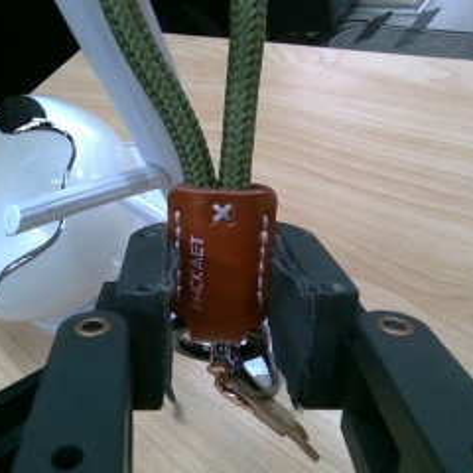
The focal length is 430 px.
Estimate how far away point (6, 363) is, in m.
0.287
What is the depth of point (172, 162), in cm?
11.5
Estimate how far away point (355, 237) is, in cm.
25.0
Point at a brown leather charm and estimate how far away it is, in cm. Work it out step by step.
Pixel: (221, 221)
Endpoints: (180, 264), (270, 264)
Span in the image = 270 − 180 = 90 px
True span ≈ 1.8 cm
Depth = focal length × true span ÷ span in the image = 430 × 1.8 ÷ 90 = 8.6 cm
